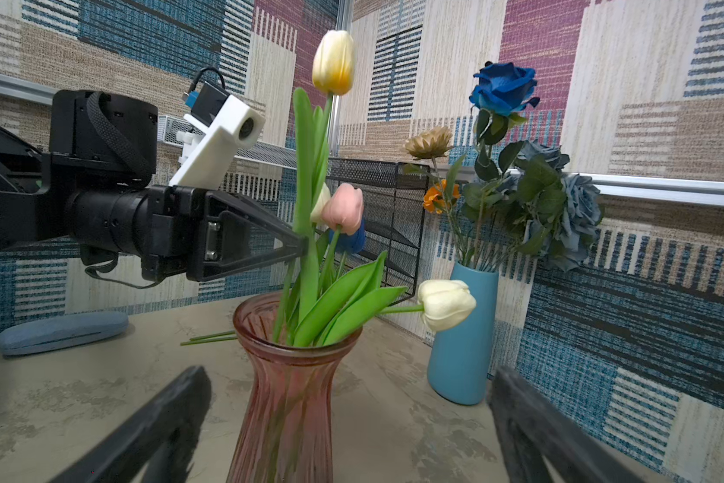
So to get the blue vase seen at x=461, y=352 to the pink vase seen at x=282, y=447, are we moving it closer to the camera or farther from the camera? Closer.
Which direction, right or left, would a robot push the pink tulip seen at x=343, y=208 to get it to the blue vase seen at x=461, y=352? Right.
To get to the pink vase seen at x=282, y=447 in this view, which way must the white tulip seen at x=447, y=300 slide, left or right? Left.
